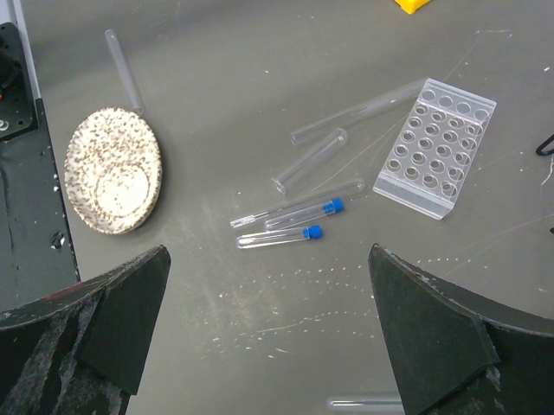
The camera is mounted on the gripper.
1. Which is the closer of the test tube at (322, 151) and the speckled plate at (112, 168) to the gripper's fingertips?
the test tube
2. The speckled plate at (112, 168) doesn't move. Which way, right or left, does the long thin tube at (349, 189) need to travel in the image to reach it?
left
